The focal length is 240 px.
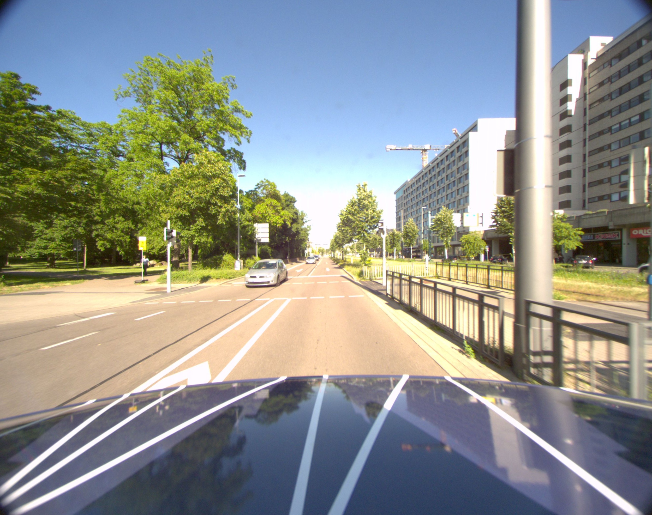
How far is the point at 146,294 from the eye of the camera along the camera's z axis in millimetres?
11676

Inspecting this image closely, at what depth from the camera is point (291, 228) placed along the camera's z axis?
41923 millimetres

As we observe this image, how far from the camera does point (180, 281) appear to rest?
50.5ft

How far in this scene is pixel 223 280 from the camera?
1598 cm

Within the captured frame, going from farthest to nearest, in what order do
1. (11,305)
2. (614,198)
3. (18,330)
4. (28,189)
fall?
(614,198) > (28,189) > (11,305) > (18,330)

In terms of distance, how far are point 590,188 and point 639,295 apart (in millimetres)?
50311

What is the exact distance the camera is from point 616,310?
664 centimetres

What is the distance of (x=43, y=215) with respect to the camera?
13.4 m

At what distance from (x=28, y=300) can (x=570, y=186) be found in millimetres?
68224

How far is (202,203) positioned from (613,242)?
52.4 meters

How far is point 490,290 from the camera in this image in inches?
370

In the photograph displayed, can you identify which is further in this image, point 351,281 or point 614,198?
point 614,198

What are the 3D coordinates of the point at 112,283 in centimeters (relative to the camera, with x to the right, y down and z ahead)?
(-1404, 169, 1561)

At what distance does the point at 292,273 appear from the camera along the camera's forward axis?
882 inches

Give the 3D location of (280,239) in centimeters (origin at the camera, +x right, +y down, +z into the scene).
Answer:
(-792, -311, 4128)

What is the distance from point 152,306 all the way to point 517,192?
36.9ft

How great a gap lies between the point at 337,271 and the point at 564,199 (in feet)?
162

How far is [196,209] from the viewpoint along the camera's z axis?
1714 centimetres

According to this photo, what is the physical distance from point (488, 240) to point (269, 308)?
64.1m

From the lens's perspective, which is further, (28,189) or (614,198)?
(614,198)

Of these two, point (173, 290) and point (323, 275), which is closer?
point (173, 290)

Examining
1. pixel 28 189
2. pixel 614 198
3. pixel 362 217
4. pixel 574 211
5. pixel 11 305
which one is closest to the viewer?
pixel 11 305

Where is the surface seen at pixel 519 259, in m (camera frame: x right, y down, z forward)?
(2.22, 0.03, 2.73)
